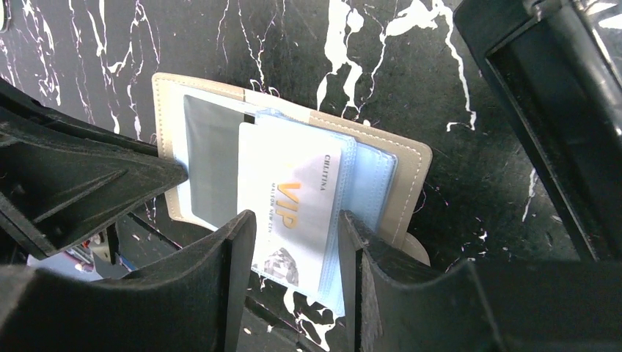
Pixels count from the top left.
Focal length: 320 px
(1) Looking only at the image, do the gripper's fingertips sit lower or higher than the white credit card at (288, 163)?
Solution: lower
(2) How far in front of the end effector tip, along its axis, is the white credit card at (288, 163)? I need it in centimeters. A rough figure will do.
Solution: 2cm
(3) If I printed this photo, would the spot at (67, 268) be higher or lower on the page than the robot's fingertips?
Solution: lower
